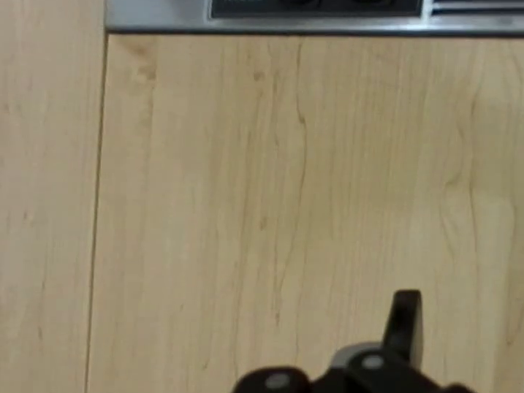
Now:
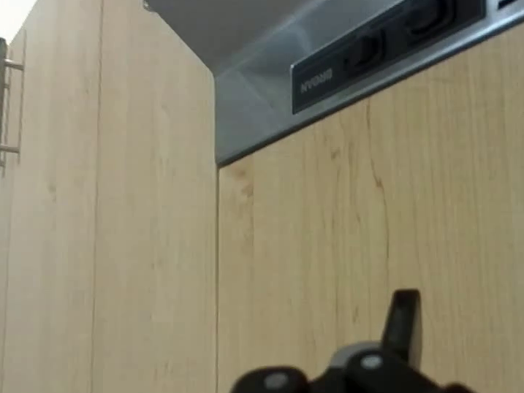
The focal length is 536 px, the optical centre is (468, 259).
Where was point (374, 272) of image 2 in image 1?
[287, 194]
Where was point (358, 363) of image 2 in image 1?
on the gripper
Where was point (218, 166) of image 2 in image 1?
[108, 31]
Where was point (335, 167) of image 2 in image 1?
[256, 88]
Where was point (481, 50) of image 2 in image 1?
[413, 44]
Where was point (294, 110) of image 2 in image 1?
[214, 14]
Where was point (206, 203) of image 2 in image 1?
[87, 65]
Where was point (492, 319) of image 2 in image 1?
[386, 256]
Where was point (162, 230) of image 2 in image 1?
[18, 73]
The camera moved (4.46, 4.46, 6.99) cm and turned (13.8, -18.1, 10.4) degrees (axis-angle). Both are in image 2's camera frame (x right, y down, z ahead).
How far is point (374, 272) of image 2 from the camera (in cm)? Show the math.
Same point in image 1: (287, 194)
Lens distortion: small
With the camera's turn undone = (287, 194) rotated by (-13.8, 18.1, -10.4) degrees = (465, 341)
Shift in x = 465 - 374 = 91 px
Pixels from centre = 465 - 468 = -3 px
Depth = (focal length * move right - pixels from centre * move ahead) / shift = (536 * 4.46 - (-3) * 6.99) / 91 = (2390.56 - (-20.97)) / 91 = 2411.53 / 91 = 26.5 cm
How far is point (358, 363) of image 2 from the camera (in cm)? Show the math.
Same point in image 1: it moves with the camera, so can't triangulate
Depth: about 11.3 cm
